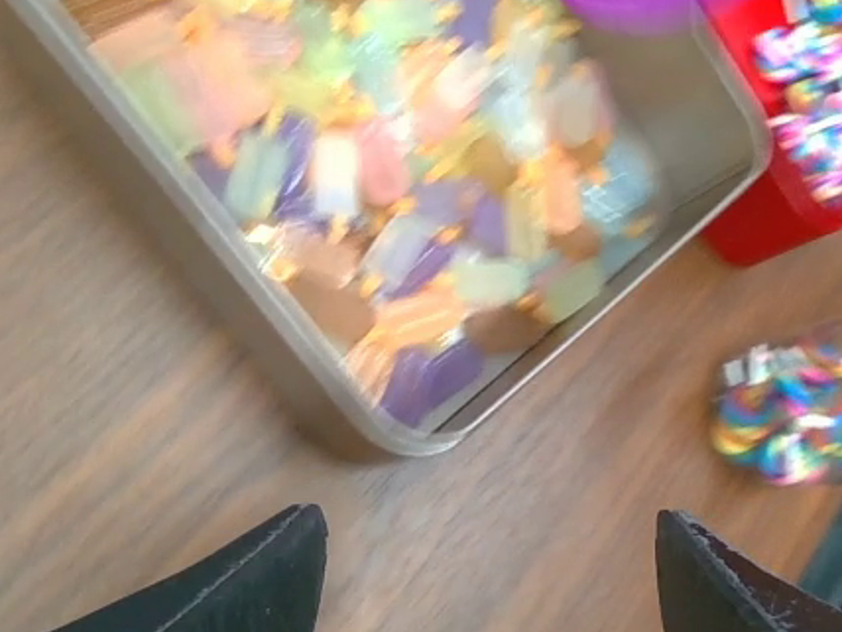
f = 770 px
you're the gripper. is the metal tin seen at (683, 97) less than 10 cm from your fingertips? No
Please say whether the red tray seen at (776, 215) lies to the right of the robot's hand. Yes
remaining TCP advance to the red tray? Around 17.6 cm to go.
